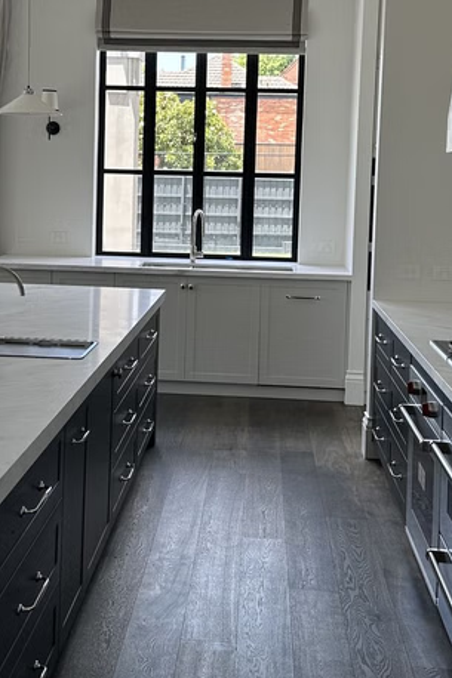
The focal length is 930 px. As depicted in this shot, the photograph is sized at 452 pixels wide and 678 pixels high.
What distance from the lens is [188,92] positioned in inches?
254

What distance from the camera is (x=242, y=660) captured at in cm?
291

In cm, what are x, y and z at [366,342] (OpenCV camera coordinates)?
(84, 1, 564)

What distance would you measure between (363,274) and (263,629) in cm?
321

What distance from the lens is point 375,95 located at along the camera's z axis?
554 cm

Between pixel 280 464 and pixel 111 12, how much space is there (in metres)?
3.34

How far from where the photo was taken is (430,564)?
10.5 ft

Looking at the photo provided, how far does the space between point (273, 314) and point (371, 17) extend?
198cm

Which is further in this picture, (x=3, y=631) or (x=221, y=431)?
(x=221, y=431)

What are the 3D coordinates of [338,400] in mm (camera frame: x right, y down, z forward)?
(733, 390, 6176)

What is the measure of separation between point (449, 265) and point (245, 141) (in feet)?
7.56

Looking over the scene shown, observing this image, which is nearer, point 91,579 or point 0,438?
point 0,438

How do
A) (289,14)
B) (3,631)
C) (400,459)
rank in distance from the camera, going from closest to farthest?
(3,631) → (400,459) → (289,14)

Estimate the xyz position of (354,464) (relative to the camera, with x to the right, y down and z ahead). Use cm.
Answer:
(66, 63, 491)

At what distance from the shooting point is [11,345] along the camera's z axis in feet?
10.6

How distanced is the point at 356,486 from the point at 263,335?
5.65 ft

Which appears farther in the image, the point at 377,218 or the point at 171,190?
the point at 171,190

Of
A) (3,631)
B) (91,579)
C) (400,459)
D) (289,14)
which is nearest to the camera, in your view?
(3,631)

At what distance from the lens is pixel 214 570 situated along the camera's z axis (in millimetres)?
3525

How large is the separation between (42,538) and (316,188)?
14.6ft

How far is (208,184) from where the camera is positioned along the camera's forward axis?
21.5 ft

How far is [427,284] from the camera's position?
15.4 feet

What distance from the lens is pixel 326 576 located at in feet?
11.5
